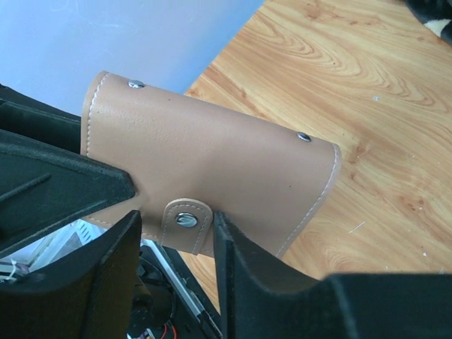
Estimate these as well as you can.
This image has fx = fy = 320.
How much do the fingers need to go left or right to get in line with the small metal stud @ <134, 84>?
Roughly 1.7 cm left.
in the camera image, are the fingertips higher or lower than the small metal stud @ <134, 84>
The fingertips are lower in the camera image.
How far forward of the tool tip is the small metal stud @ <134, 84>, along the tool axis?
3.3 cm in the pointing direction.
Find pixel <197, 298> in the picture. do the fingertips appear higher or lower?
In the picture, the fingertips appear higher than pixel <197, 298>.
